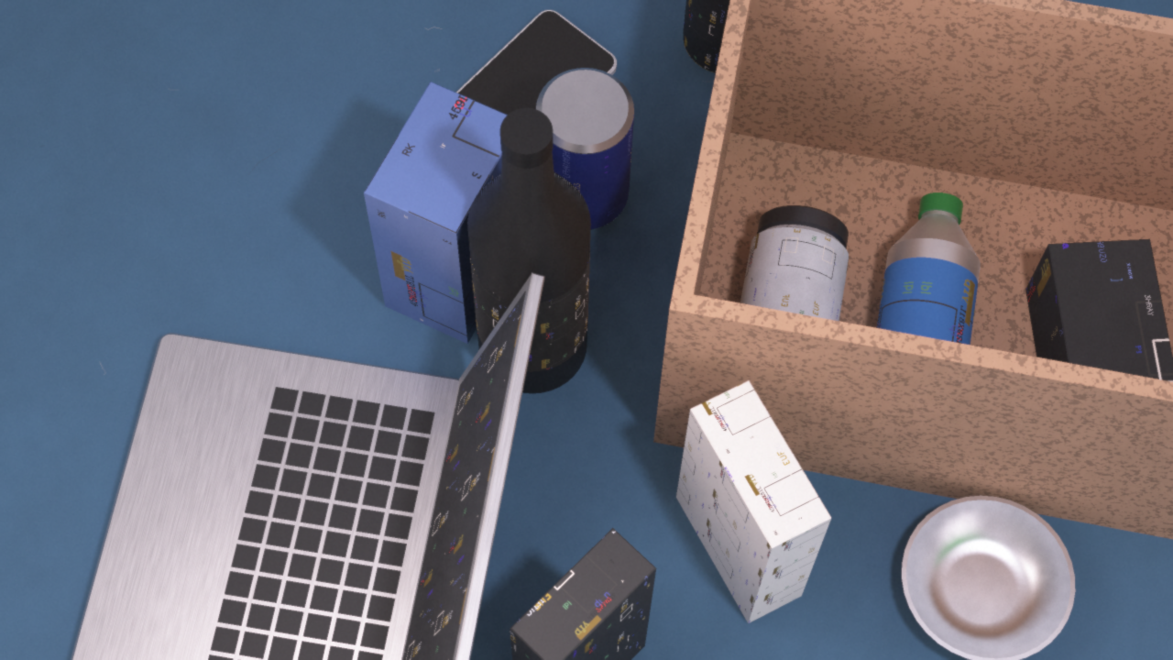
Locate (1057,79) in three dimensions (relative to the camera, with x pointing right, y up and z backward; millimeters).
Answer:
(311, 166, -1338)

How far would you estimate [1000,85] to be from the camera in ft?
4.457

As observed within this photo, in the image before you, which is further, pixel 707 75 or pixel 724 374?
pixel 707 75

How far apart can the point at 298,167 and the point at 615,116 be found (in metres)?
0.259

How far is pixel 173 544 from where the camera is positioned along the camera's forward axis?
4.407ft

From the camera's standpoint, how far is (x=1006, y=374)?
1.179m

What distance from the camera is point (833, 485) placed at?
137.8 centimetres

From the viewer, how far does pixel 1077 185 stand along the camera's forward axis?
145.7 centimetres

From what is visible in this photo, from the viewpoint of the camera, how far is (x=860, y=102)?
141.2 centimetres

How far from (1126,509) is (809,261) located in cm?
26.5

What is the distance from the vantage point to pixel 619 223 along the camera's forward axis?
1.457m

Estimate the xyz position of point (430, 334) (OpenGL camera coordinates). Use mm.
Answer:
(-109, -3, -1420)

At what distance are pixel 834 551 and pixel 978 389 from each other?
0.202 metres

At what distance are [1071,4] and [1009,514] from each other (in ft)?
1.104

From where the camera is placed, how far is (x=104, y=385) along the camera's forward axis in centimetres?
140.1

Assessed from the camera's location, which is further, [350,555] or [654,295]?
[654,295]

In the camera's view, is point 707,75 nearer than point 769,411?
No
